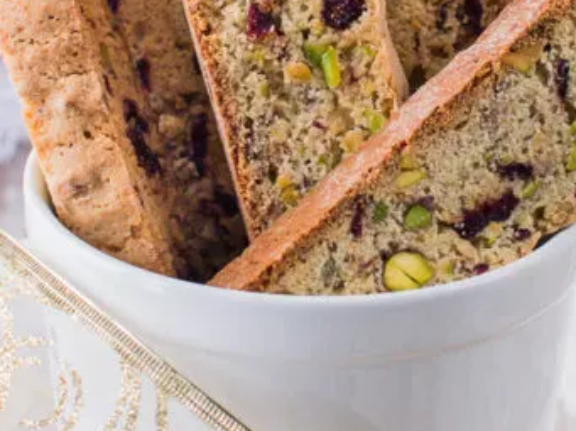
Report the depth value at the biscotti slice at pixel [522, 114]. [cm] A rough figure will do.
=> 27
I want to know how far the white ceramic mug at pixel [374, 381] is from the camera. [cm] A rough figure will do.
=> 26
Quick one: depth of the mug rim at pixel [271, 298]? [cm] A rough figure will do.
=> 25
